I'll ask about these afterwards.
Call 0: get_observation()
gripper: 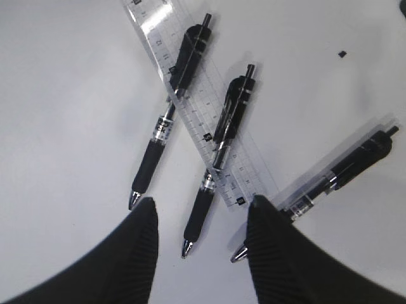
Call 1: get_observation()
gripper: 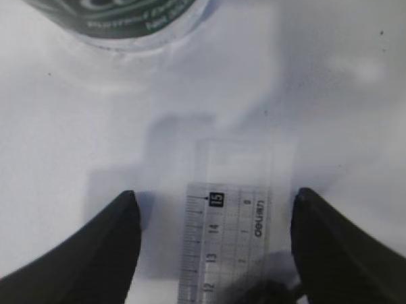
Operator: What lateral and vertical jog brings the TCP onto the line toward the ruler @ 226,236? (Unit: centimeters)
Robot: 0.5 cm to the right and 1.6 cm down
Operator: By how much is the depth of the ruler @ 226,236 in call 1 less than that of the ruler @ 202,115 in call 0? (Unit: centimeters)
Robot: 8.7 cm
